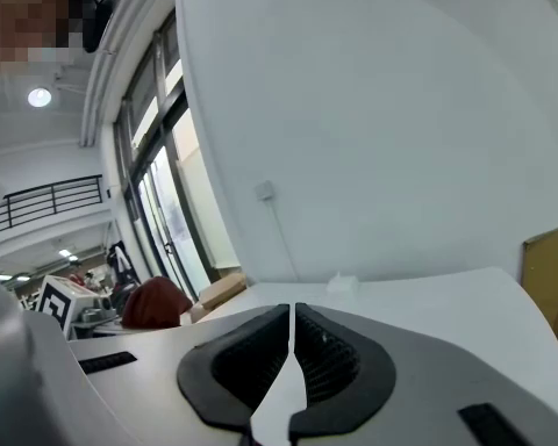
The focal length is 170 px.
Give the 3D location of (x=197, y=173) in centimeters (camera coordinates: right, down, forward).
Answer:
(-86.2, -51.2, 172.0)

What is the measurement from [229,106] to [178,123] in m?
1.389

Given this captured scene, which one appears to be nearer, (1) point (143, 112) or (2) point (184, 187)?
(2) point (184, 187)

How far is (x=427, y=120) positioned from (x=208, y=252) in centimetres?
207.5

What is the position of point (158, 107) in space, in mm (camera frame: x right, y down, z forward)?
(-1525, -1425, 1723)

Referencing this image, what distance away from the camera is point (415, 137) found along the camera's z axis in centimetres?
47.9

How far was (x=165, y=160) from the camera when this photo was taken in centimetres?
195.0

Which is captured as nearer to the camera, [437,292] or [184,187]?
[437,292]

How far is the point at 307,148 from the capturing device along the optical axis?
2.302 feet

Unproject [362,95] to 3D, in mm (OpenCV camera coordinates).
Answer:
(309, -483, 531)

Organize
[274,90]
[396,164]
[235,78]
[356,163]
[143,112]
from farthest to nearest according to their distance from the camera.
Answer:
1. [143,112]
2. [235,78]
3. [274,90]
4. [356,163]
5. [396,164]

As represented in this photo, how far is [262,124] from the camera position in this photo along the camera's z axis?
0.785 meters

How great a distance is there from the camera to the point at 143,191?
261.4 cm

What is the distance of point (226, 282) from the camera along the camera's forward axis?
3.508ft

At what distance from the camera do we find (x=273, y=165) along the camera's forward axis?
2.655 feet

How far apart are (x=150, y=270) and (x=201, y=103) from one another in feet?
12.319

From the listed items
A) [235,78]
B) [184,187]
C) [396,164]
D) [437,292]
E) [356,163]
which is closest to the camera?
[437,292]

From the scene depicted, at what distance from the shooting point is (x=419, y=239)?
1.807 feet

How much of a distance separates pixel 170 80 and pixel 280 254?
2617 mm

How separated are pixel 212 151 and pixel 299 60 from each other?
2.290ft

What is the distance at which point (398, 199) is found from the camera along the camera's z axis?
565mm

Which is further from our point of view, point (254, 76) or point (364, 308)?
point (254, 76)

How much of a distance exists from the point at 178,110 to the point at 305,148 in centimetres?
180.0
